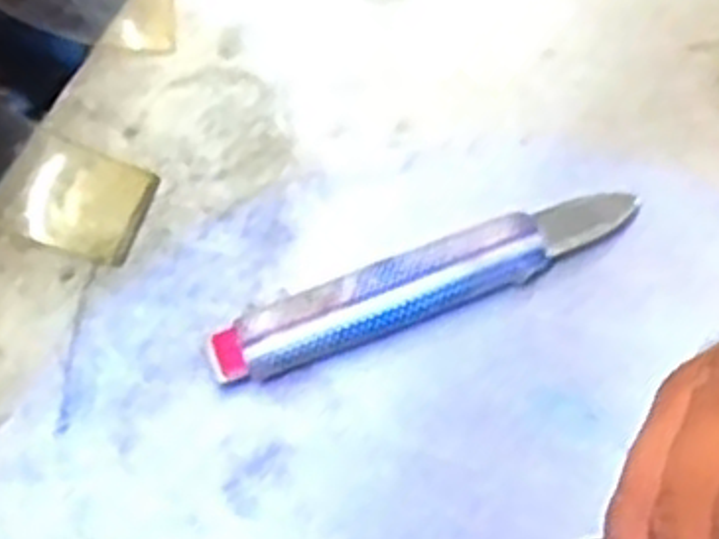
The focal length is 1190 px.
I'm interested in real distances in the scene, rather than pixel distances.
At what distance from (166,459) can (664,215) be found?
8.13 inches

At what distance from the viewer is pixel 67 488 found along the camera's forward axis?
421 mm

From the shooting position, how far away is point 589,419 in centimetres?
41.6

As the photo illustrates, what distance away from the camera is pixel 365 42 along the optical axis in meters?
0.499

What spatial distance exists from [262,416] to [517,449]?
0.091m

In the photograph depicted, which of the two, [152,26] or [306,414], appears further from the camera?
[152,26]

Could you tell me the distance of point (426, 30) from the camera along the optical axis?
0.495m

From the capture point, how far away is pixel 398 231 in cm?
45.4

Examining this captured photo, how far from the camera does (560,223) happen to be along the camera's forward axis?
0.444 metres

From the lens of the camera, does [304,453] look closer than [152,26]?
Yes

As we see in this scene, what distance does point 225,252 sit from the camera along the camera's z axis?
45.7 cm

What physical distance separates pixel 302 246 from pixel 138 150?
0.082m

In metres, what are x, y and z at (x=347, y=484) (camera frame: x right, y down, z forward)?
(-0.004, 0.075, 0.413)

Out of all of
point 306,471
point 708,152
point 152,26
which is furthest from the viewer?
point 152,26

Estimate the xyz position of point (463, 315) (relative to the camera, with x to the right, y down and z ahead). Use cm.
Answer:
(3.8, 1.7, 43.0)

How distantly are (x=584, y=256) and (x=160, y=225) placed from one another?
164 mm

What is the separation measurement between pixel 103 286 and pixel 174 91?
0.091 m

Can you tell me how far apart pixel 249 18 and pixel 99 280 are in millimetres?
132

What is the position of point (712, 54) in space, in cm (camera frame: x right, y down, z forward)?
(14.4, -8.8, 47.8)

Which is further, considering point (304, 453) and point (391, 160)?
point (391, 160)

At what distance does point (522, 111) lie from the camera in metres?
0.475

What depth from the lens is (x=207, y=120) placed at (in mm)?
487

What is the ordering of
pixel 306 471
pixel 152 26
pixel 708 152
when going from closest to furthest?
pixel 306 471 → pixel 708 152 → pixel 152 26
